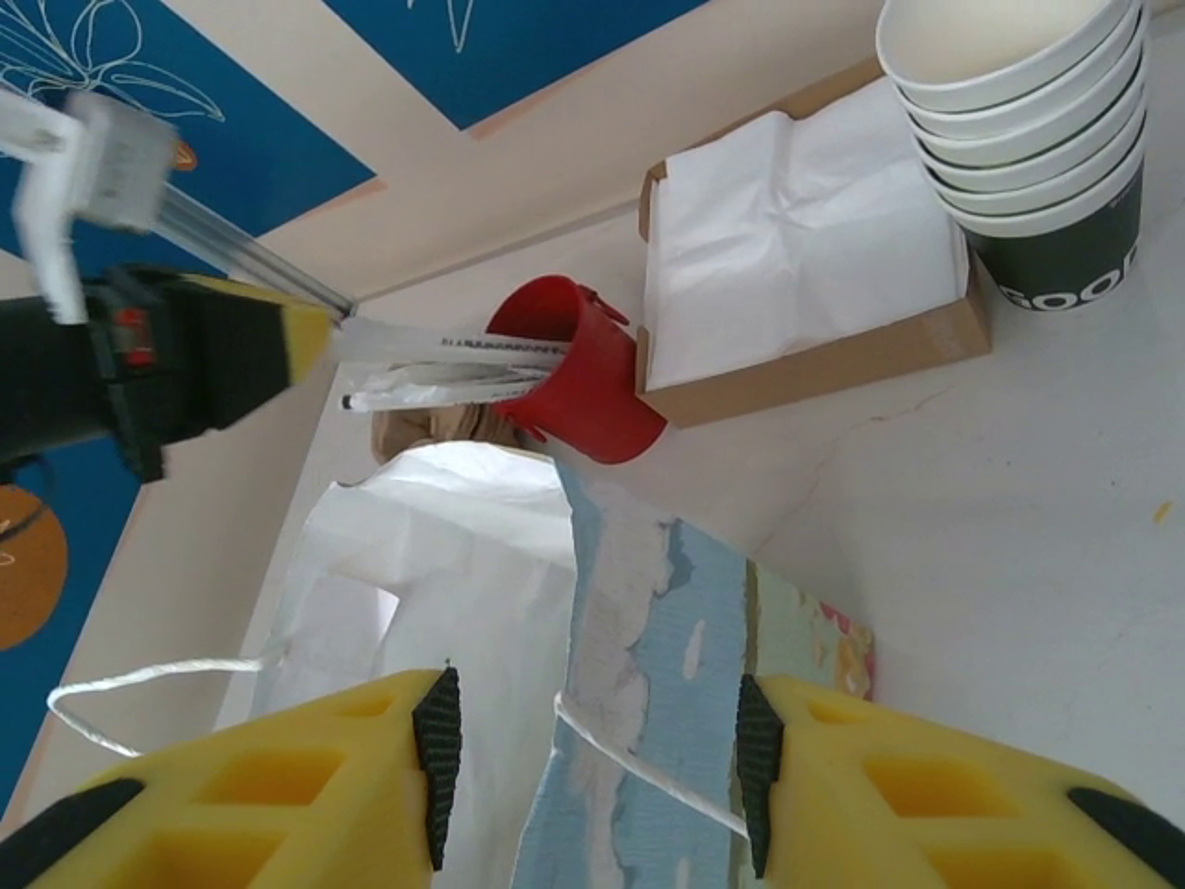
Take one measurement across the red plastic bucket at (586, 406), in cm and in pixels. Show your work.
Physical size ≈ 13.8 cm
Edge pixels: (530, 281), (598, 461)
Size in the image = √((598 - 530)² + (461 - 281)²) = 192 px
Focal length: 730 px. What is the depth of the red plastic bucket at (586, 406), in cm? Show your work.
Depth = focal length × physical size / size in the image = 730 × 13.8 / 192 = 52.5 cm
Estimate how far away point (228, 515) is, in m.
0.862
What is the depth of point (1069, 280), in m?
0.356
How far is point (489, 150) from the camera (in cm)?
65.9
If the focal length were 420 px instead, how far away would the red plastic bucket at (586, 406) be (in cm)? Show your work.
Depth = focal length × physical size / size in the image = 420 × 13.8 / 192 = 30.2 cm
